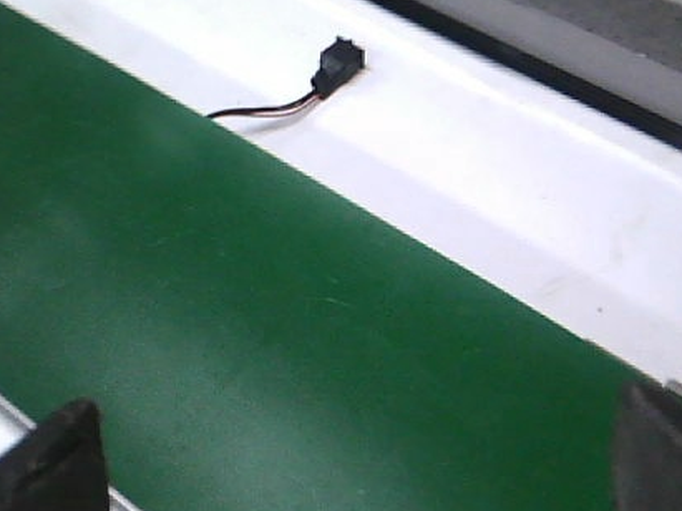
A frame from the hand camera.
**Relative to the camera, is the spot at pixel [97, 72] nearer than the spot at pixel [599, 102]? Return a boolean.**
true

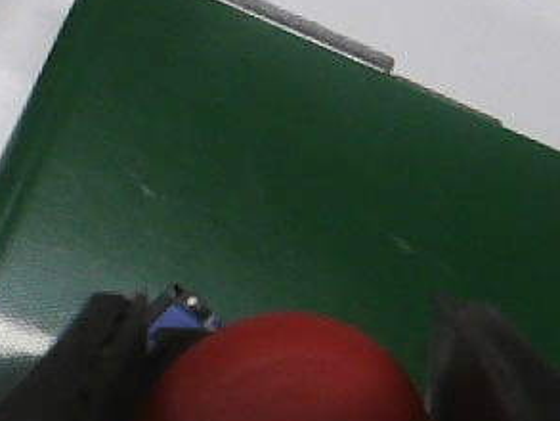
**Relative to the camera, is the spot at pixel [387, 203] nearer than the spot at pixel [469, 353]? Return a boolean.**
false

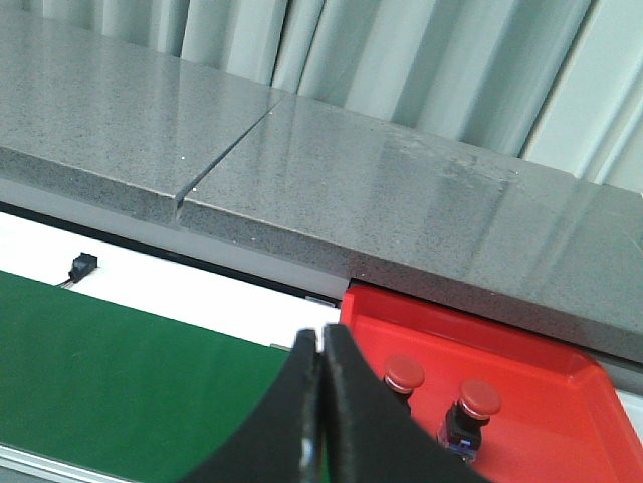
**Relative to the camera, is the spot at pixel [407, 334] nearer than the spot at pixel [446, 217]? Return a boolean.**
true

